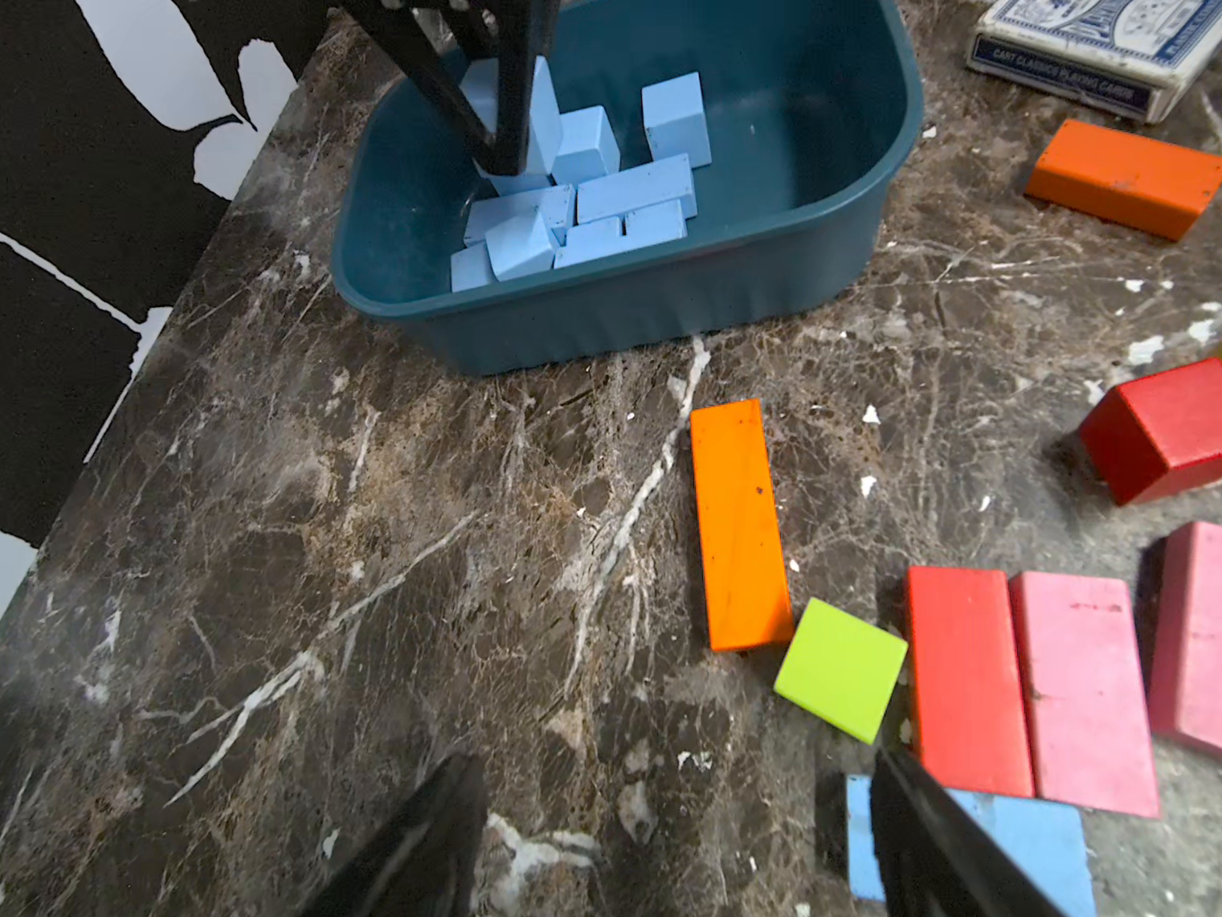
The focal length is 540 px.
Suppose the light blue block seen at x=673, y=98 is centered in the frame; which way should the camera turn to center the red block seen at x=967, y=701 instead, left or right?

Right.

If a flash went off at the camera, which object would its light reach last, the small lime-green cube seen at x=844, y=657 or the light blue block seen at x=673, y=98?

The light blue block.

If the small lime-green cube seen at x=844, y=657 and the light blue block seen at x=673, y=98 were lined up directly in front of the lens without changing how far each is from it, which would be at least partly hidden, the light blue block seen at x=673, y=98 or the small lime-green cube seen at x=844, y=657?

The light blue block.

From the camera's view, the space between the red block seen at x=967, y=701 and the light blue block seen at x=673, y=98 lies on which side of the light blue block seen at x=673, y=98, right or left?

Right.

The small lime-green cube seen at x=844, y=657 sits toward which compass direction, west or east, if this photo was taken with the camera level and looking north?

East.

